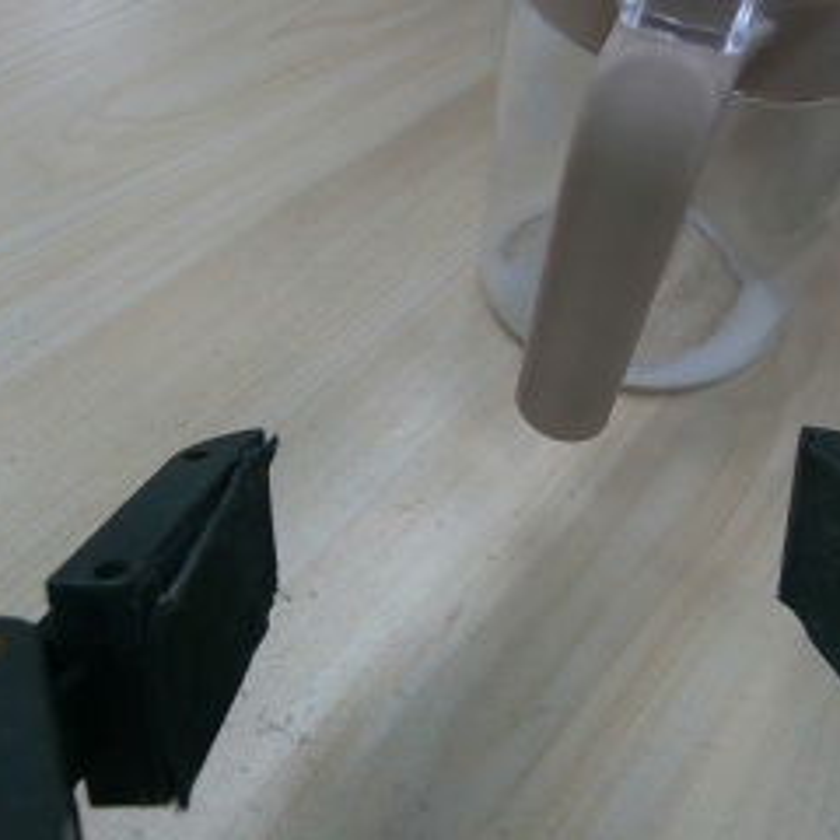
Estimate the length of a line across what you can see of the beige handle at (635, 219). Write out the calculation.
True size ≈ 1.8 cm
Edge pixels: (562, 189), (675, 236)
Size in pixels = √((675 − 562)² + (236 − 189)²) = 122 px
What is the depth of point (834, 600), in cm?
8.6
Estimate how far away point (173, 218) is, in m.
0.20
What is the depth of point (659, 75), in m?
0.10
